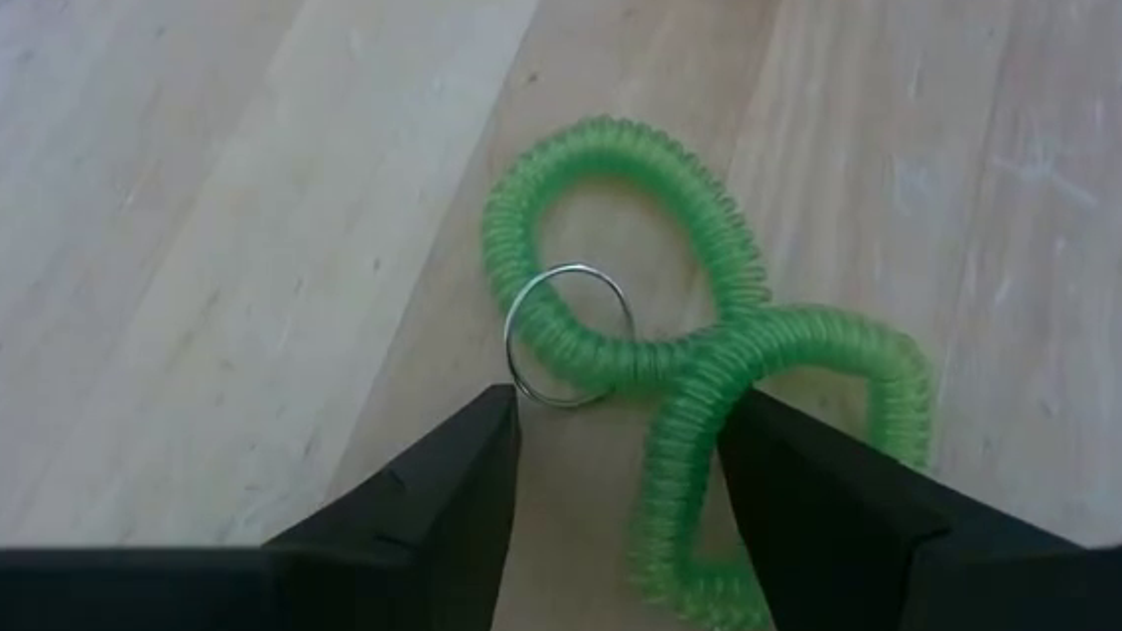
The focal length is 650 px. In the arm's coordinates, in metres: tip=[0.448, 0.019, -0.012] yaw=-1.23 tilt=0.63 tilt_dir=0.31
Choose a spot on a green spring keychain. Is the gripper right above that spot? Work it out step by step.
Green spring keychain: pixel (707, 360)
Going straight down, the gripper lands at: (610, 406)
Error right in the picture ≈ 0.012 m
Error up in the picture ≈ 0.005 m
Picture right, in the arm's axes = (cos(yaw), sin(yaw)) = (cos(-1.23), sin(-1.23)) = (0.334, -0.942)
Picture up, in the arm's axes = (-sin(yaw), cos(yaw)) = (0.942, 0.334)
Move = error right * picture right + error up * picture up = 0.012 * (0.334, -0.942) + 0.005 * (0.942, 0.334) = (0.009, -0.010) m
Target = tip + move = (0.448, 0.019) + (0.009, -0.010) = (0.457, 0.009) m
Length of the move = sqrt(0.009^2 + (-0.010)^2) = 0.013 m
Lined up (within 0.02 m)? 0.013 < 0.02, so yes
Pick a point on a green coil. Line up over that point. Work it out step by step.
Green coil: pixel (676, 506)
Going straight down, the gripper lands at: (610, 406)
Error right in the picture ≈ 0.008 m
Error up in the picture ≈ -0.016 m
Picture right, in the arm's axes = (cos(yaw), sin(yaw)) = (cos(-1.23), sin(-1.23)) = (0.334, -0.942)
Picture up, in the arm's axes = (-sin(yaw), cos(yaw)) = (0.942, 0.334)
Move = error right * picture right + error up * picture up = 0.008 * (0.334, -0.942) + (-0.016) * (0.942, 0.334) = (-0.012, -0.013) m
Target = tip + move = (0.448, 0.019) + (-0.012, -0.013) = (0.436, 0.006) m
Length of the move = sqrt((-0.012)^2 + (-0.013)^2) = 0.018 m
Lined up already (within 0.02 m)? 0.018 < 0.02, so yes
